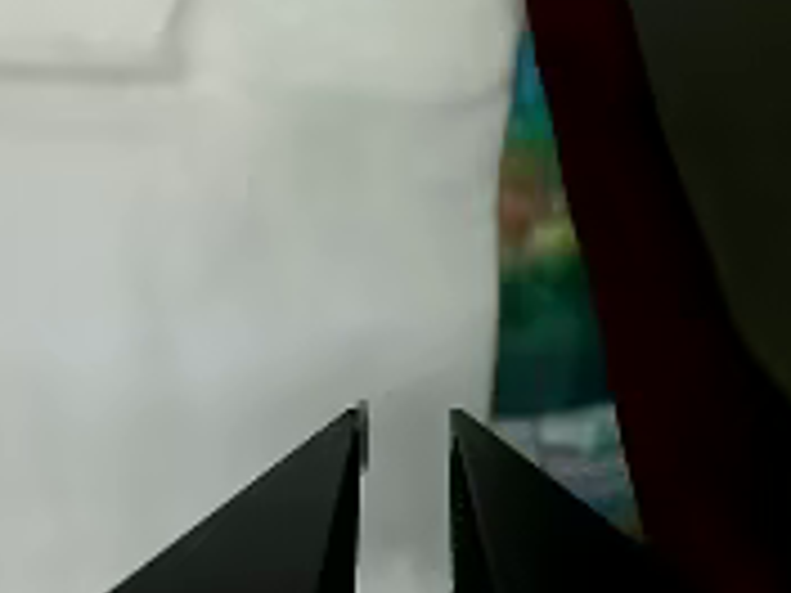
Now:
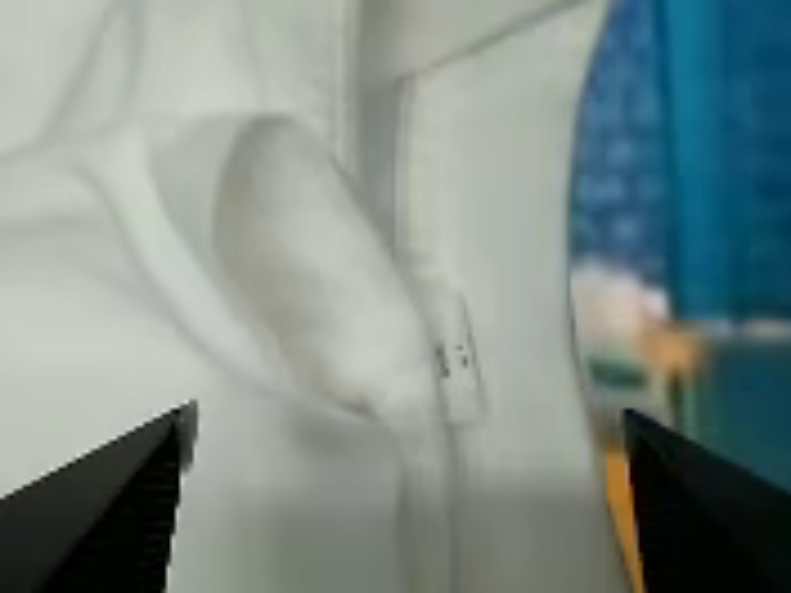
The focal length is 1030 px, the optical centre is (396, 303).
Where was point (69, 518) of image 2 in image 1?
on the gripper
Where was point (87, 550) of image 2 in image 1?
on the gripper
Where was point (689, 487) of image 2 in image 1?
on the gripper
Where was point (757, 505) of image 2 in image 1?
on the gripper
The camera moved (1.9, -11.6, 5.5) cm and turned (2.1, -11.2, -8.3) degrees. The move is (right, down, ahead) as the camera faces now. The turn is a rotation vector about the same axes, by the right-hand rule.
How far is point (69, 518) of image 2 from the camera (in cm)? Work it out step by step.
Same point in image 1: it moves with the camera, so can't triangulate
Depth by eye: about 14.4 cm
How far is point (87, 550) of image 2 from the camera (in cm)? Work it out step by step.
Same point in image 1: it moves with the camera, so can't triangulate
Depth by eye: about 14.6 cm
